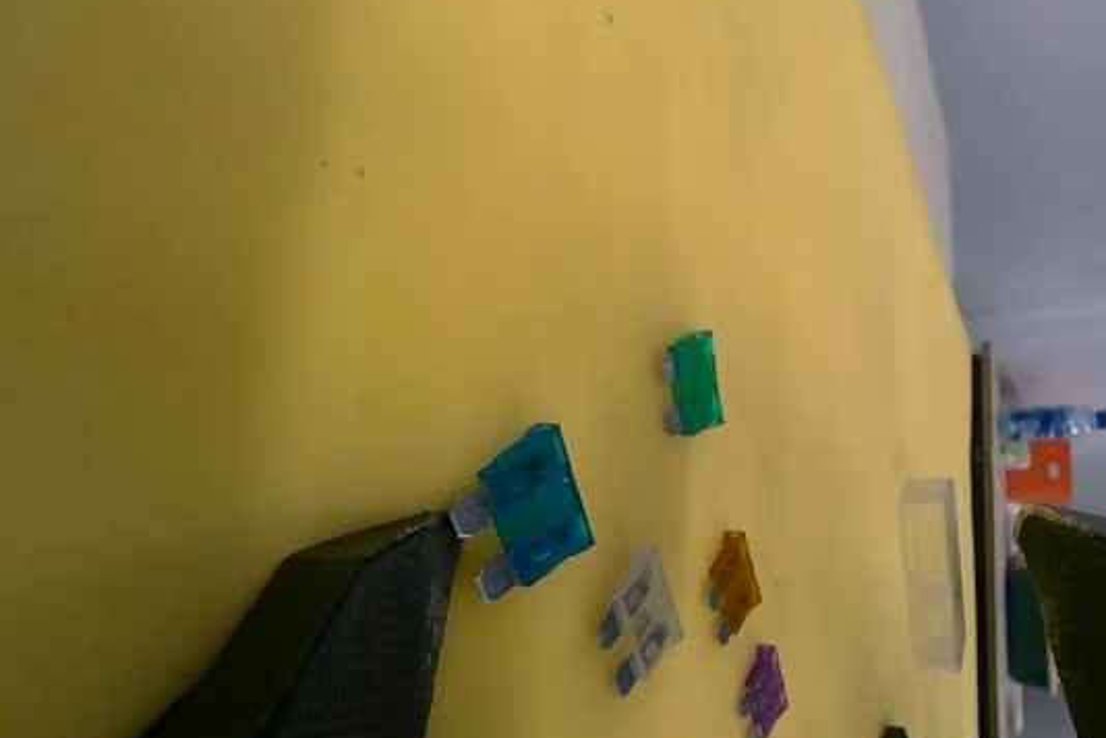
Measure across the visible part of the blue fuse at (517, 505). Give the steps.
Real size ≈ 1.7 cm
Opposite edges: (498, 457), (545, 574)
Apparent size = √((545 - 498)² + (574 - 457)²) = 126 px
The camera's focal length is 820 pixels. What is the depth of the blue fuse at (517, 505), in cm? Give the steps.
Distance = focal length × real size / apparent size = 820 × 1.7 / 126 = 11.1 cm
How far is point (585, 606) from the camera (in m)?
0.125
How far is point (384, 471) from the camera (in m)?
0.089
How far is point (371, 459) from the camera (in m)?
0.088
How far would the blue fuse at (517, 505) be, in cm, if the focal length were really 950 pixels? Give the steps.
Distance = focal length × real size / apparent size = 950 × 1.7 / 126 = 12.8 cm
